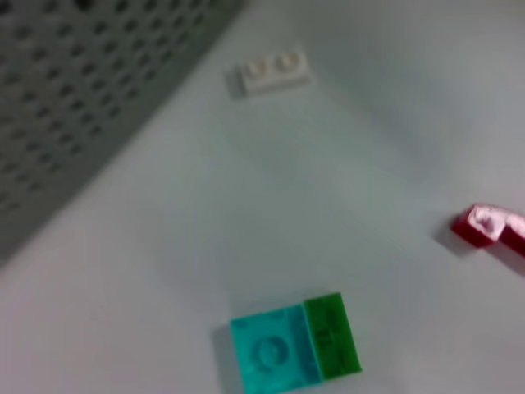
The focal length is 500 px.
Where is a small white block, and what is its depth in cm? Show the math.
Pixel: (274, 71)
Edge pixels: (241, 79), (307, 64)
Size in pixels = sqrt((307 - 241)^2 + (79 - 64)^2) = 68 px
Actual size ≈ 3.2 cm
Depth = focal length * actual size / size in pixels = 500 * 3.2 / 68 = 23.5 cm
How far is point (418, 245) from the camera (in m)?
0.22
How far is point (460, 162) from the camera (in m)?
0.23
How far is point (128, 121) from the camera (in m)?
0.21
